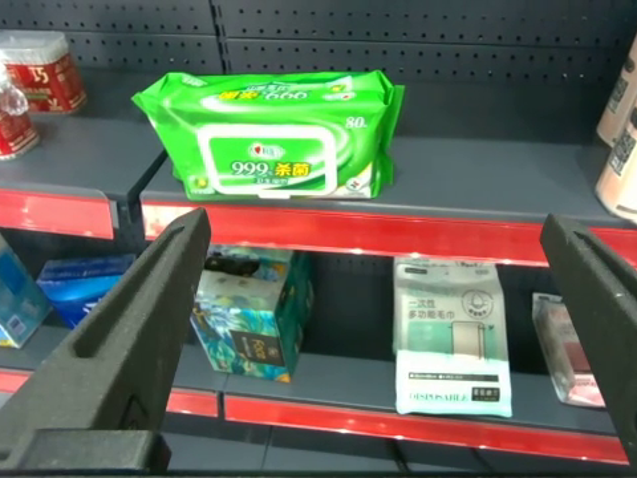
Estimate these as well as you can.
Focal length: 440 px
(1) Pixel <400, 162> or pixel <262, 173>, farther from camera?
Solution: pixel <400, 162>
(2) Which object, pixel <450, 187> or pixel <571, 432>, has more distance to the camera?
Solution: pixel <571, 432>
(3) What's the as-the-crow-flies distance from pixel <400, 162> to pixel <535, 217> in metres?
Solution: 0.144
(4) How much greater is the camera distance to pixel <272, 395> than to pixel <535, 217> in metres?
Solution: 0.285
